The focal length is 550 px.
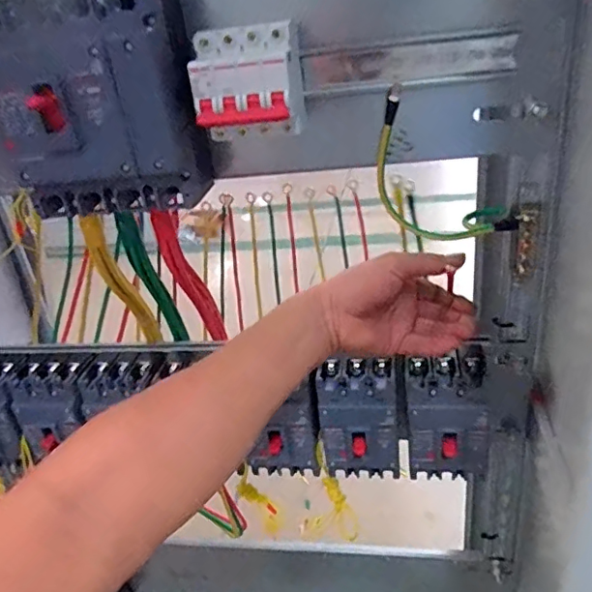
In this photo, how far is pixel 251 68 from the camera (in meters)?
0.378

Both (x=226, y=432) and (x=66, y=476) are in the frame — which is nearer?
(x=66, y=476)

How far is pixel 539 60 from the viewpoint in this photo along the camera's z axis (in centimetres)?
41.4

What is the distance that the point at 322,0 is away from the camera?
43.3 cm

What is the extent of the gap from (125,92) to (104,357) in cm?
31.9

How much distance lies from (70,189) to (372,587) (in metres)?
1.166

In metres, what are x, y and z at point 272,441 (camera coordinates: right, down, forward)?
(-0.024, 0.146, 0.549)

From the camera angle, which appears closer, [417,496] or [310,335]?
[310,335]

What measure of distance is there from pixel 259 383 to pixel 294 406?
13.2 centimetres

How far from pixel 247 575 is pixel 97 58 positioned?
4.100 ft

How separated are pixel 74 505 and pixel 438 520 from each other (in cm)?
135.5

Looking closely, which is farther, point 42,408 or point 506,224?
point 42,408

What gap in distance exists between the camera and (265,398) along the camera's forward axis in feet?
1.335

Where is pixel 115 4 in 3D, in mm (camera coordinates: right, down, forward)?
(-126, -204, 382)

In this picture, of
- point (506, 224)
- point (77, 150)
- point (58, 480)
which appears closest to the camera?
point (58, 480)

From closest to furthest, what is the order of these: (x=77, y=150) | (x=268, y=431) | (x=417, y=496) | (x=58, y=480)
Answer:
(x=58, y=480) < (x=77, y=150) < (x=268, y=431) < (x=417, y=496)

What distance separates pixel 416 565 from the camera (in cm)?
123.9

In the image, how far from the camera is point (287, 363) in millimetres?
429

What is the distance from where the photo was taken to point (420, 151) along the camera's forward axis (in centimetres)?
46.1

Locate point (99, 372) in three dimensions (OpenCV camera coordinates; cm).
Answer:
(-21.0, 8.2, 58.3)

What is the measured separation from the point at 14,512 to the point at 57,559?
3.8 cm

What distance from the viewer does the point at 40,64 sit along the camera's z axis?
39.5 cm

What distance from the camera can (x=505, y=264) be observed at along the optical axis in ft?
1.624
